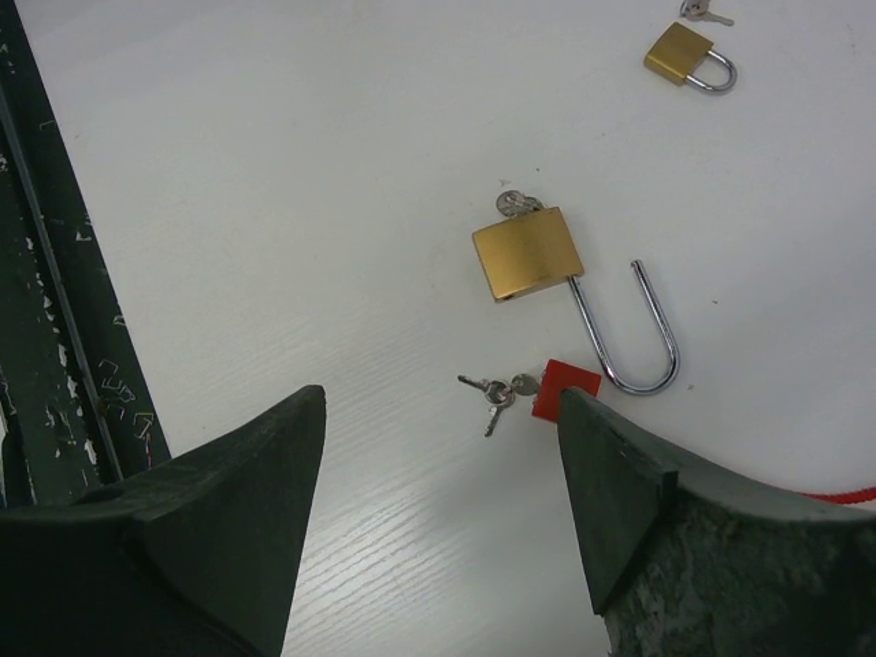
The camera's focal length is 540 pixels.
**Question:** What's the camera's distance to the small brass padlock at (679, 51)? Give it in centimetres. Answer in a sentence.
**Answer:** Along the camera's viewing axis, the small brass padlock at (679, 51) is 36 cm out.

**Question:** How long do you think the small brass padlock at (679, 51) is? Give it in centimetres. Answer in a sentence.
**Answer:** The object referred to as the small brass padlock at (679, 51) is roughly 6 cm long.

